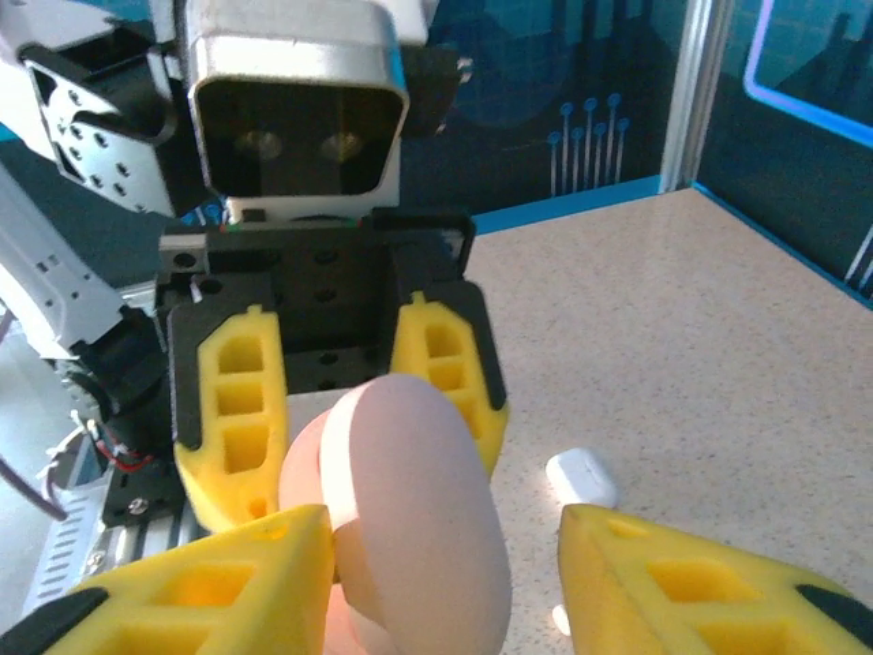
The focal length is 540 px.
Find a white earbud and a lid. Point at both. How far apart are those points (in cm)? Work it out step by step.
White earbud: at (583, 478), depth ≈ 43.4 cm
Lid: at (424, 519), depth ≈ 9.2 cm
Gap across the image ≈ 14.8 cm
Depth gap = 43.4 - 9.2 = 34.2 cm
Total distance = sqrt(gap across the image^2 + depth gap^2) = sqrt(14.8^2 + 34.2^2) = 37.3 cm
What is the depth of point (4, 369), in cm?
67.1
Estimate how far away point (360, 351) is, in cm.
18.5
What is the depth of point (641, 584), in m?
0.06
